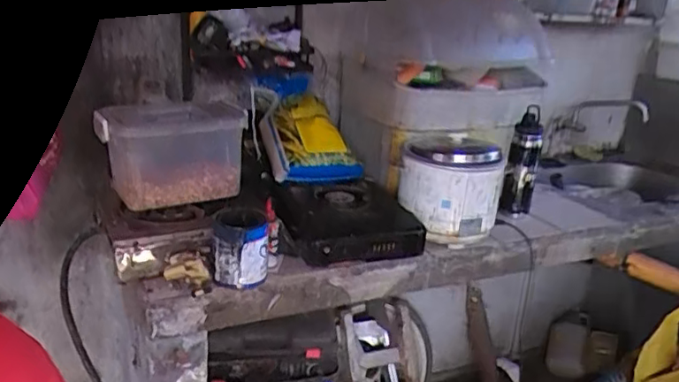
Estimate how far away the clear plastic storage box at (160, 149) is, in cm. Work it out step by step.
Endpoints: (93, 126), (247, 126)
True size ≈ 30.5 cm
Apparent size = 247 - 93 = 154 px
Focal length ≈ 600 px
Depth = focal length × true size / apparent size = 600 × 30.5 / 154 = 118.8 cm
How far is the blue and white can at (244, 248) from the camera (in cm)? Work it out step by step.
Endpoints: (240, 206), (240, 288)
True size ≈ 15.5 cm
Apparent size = 288 - 206 = 82 px
Depth = focal length × true size / apparent size = 600 × 15.5 / 82 = 113.4 cm
